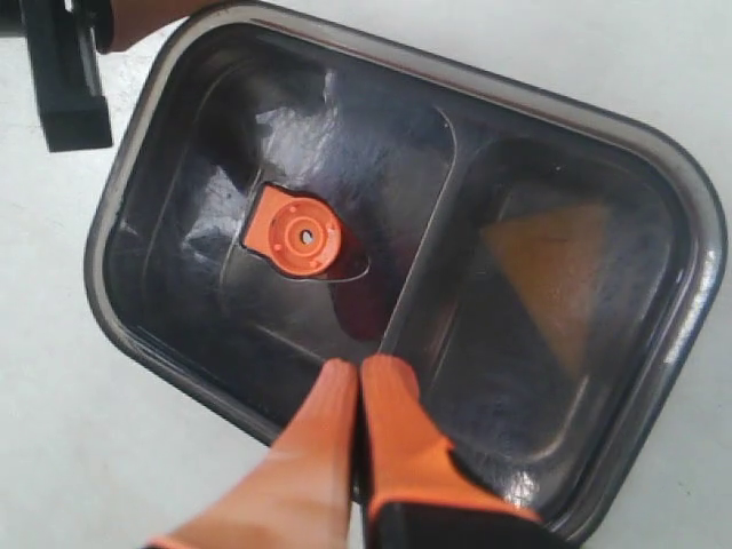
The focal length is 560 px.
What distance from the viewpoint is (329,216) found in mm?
225

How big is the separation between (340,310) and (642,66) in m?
0.174

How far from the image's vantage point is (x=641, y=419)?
176mm

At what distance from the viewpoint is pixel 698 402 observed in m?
0.227

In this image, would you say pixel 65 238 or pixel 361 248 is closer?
pixel 361 248

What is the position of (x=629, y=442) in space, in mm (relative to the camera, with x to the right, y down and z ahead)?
(83, 60, 177)

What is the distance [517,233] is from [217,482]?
0.669 feet

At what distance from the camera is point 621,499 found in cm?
23.4

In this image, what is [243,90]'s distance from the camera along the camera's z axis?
0.881 ft

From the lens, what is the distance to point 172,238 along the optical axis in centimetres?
28.1

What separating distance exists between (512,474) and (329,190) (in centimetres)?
15.8

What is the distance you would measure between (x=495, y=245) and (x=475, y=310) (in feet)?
0.104

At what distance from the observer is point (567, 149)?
0.201 metres

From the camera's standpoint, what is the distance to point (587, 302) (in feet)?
0.778

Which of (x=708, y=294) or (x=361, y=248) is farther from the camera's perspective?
(x=361, y=248)

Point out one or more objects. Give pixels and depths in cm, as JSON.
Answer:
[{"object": "sausage", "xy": [364, 310], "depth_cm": 27.6}, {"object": "lid", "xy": [378, 206], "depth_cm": 28.0}, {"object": "cheese", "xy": [561, 269], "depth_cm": 24.3}, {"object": "valve", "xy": [295, 232], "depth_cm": 22.9}]

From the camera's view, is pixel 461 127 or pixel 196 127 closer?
pixel 461 127

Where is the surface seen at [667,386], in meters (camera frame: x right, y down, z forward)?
(0.093, 0.042, 0.175)
